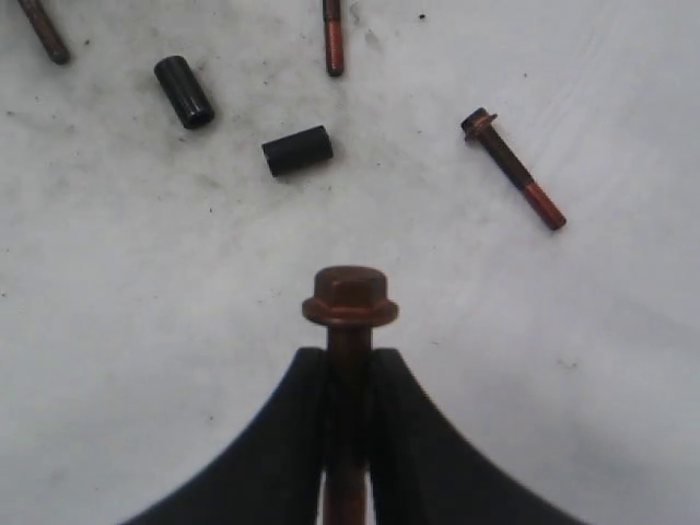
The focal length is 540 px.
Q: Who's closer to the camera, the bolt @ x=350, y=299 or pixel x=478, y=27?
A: The bolt @ x=350, y=299
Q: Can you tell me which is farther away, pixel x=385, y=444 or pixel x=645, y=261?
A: Pixel x=645, y=261
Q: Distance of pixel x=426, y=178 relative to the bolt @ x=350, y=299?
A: 193 mm
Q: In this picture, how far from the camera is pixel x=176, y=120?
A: 289 mm
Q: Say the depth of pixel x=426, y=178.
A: 289 mm
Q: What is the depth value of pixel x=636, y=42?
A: 306 mm
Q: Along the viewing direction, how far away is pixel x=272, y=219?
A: 283 mm
